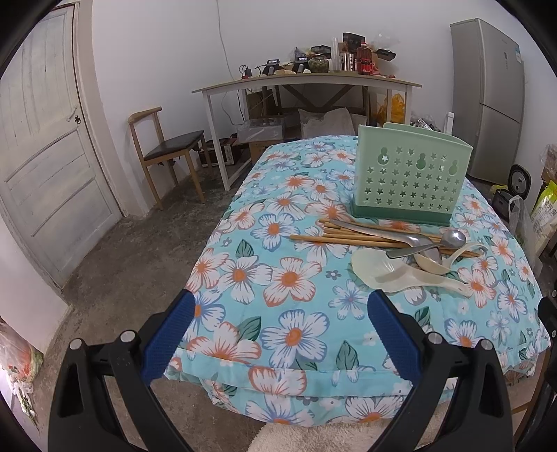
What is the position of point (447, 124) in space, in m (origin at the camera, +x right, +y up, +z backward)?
(1.735, 1.128, -1.462)

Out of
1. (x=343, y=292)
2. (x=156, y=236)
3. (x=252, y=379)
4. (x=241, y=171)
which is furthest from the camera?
(x=241, y=171)

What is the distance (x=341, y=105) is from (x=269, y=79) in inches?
42.96

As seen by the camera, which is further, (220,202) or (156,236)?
(220,202)

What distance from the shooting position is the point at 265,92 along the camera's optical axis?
5.145 ft

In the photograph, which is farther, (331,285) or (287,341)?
(331,285)

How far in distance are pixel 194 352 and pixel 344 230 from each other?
24.4 centimetres

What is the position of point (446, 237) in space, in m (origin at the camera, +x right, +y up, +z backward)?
(0.238, -0.005, -0.235)

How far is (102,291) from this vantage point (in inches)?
33.58

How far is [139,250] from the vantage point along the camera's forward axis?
106.8 centimetres

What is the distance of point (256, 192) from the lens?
1.326 feet

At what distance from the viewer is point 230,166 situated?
1.800 metres

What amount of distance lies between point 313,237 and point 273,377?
0.179m

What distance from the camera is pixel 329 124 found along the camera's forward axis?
1.375m

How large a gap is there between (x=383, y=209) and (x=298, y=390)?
0.271 m

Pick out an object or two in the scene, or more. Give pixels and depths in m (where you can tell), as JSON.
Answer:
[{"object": "door", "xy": [45, 156]}, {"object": "green perforated utensil holder", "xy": [411, 181], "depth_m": 0.262}, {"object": "flowered tablecloth", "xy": [289, 278], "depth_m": 0.244}, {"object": "wooden chair", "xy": [164, 153], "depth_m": 1.114}, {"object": "cluttered white desk", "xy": [306, 82], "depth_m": 0.852}]

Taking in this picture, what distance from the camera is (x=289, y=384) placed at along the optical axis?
0.515 feet

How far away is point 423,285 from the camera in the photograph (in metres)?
0.208
